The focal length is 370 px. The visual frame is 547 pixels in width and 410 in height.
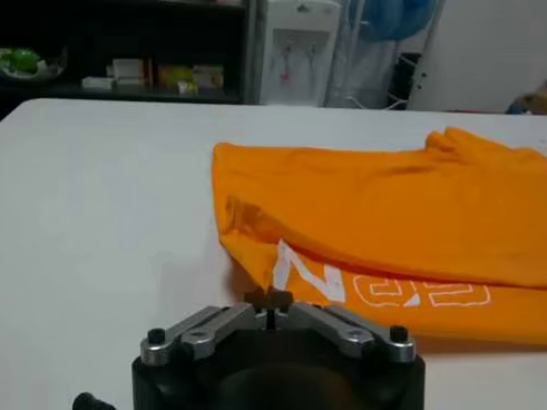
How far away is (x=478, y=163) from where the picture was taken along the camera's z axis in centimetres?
51.7

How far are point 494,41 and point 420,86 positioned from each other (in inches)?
16.38

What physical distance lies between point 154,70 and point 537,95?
6.808ft

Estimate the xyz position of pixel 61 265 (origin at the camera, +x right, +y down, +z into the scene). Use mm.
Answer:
(-173, 49, 285)

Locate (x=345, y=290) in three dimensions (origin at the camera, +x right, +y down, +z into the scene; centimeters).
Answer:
(5.7, 6.8, 29.6)

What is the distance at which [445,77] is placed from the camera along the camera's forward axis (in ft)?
6.851

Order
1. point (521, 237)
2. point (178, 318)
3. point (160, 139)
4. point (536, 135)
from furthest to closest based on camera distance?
point (536, 135) → point (160, 139) → point (521, 237) → point (178, 318)

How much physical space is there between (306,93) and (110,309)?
1531mm

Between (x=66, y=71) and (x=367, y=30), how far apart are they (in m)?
1.394

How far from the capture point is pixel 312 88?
1.645 m

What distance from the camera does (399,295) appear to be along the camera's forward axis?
11.77 inches

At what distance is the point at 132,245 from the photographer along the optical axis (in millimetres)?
315

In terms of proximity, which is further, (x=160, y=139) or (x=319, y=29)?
(x=319, y=29)

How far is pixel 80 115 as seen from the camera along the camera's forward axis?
535mm

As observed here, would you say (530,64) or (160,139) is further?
(530,64)

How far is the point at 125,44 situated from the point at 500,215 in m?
1.775

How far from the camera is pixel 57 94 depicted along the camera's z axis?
1.514 m

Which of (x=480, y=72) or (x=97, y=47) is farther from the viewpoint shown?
(x=480, y=72)

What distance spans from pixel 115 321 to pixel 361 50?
1990 millimetres

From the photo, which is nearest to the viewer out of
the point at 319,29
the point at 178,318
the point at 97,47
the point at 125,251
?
the point at 178,318

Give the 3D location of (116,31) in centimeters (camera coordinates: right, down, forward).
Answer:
(-73.7, -81.0, 166.3)

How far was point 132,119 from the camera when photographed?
538 mm

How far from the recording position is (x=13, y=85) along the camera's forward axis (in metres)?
1.493
